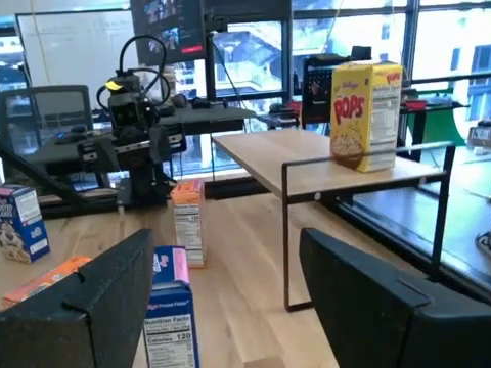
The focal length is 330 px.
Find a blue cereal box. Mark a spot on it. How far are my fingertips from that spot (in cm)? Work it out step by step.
Where the fingertips would meet: at (233, 241), depth ≈ 10.9 cm
Blue cereal box: at (19, 225), depth ≈ 52.8 cm
Forward = object depth - fingertip depth = 52.8 - 10.9 = 41.9 cm
Right of the fingertips ≈ -30.0 cm
Down from the fingertips ≈ 4.6 cm
Straight-line distance = √(forward² + right² + down²) = √(41.9² + (-30.0)² + 4.6²) = 51.7 cm
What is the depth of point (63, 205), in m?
0.760
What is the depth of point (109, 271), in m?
0.075
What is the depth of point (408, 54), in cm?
383.3
